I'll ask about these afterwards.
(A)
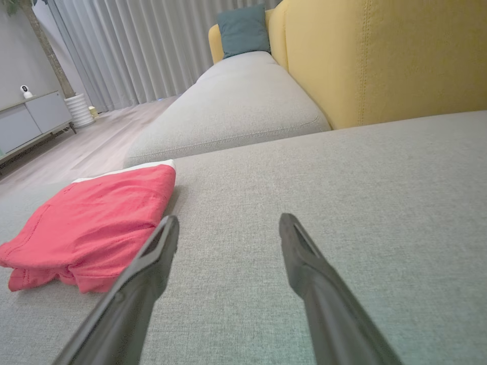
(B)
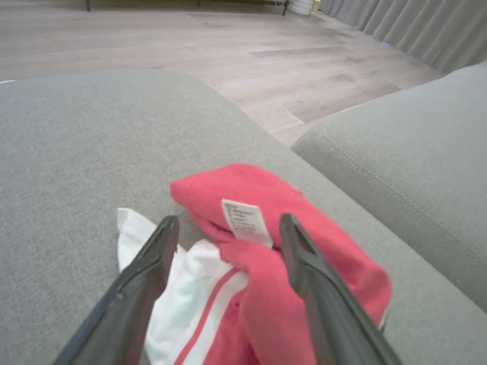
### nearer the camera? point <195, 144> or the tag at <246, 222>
the tag at <246, 222>

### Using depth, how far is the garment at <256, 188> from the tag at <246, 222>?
26 mm

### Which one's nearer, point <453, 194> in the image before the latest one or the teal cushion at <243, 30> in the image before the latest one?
point <453, 194> in the image before the latest one

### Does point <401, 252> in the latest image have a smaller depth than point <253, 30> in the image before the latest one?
yes

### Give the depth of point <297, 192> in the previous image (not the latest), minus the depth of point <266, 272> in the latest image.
146 mm

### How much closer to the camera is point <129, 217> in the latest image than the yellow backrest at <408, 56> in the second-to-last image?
294 mm

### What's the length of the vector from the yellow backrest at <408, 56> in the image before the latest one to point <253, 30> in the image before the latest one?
2324 mm

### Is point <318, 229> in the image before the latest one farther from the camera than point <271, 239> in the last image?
yes

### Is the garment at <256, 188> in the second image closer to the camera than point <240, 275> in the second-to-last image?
yes

